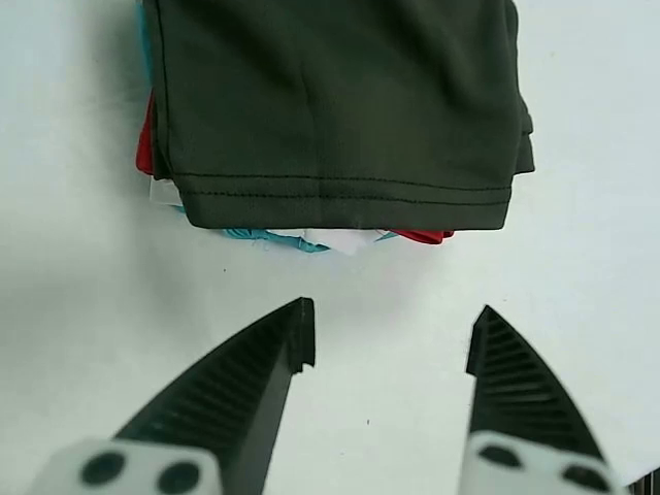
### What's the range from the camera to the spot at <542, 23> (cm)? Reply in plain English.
The depth of the spot at <542, 23> is 28.0 cm.

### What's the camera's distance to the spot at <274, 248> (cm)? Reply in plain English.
In camera coordinates, the spot at <274, 248> has a depth of 24.2 cm.

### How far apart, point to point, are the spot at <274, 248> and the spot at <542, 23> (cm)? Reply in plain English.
Measured point to point, the spot at <274, 248> and the spot at <542, 23> are 21.0 cm apart.

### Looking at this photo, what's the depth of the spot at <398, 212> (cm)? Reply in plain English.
The range from the camera to the spot at <398, 212> is 16.5 cm.

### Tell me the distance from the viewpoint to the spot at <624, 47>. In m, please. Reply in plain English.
In this image, the depth of the spot at <624, 47> is roughly 0.292 m.

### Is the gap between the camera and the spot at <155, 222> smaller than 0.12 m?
nope

